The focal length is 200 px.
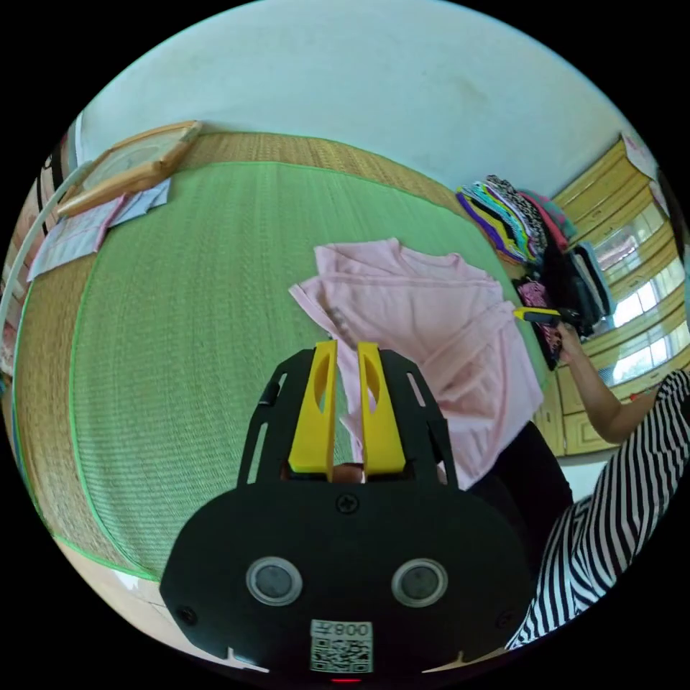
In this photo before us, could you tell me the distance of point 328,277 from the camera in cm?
30.5

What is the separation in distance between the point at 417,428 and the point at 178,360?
271mm

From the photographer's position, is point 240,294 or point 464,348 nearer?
point 240,294

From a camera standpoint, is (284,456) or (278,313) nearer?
(284,456)

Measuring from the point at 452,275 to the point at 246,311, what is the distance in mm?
487

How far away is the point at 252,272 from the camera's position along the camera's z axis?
0.891 ft

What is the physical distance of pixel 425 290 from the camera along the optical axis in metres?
0.40

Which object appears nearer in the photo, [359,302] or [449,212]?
[359,302]

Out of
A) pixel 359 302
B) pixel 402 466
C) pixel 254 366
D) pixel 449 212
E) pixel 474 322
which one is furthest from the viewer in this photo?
pixel 449 212

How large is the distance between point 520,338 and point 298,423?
0.72 m

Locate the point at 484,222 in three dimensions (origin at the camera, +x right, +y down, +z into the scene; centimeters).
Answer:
(65.9, -63.3, 73.3)

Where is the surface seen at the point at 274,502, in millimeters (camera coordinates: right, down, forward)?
(-22, 43, 46)

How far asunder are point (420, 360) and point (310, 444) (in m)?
0.30

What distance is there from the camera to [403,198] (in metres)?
0.53

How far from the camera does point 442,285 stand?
43.3cm

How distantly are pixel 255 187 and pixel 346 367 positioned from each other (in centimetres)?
43.3

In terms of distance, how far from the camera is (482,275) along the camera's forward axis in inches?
21.45

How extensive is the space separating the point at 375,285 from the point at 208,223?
32.9cm

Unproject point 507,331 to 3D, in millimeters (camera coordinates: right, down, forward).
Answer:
(464, -61, 486)

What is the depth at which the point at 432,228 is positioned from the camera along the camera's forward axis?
1.735ft

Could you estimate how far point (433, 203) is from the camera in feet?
2.05

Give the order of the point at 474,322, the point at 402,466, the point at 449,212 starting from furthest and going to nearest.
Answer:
the point at 449,212 > the point at 474,322 > the point at 402,466

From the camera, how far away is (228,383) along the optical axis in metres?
0.22
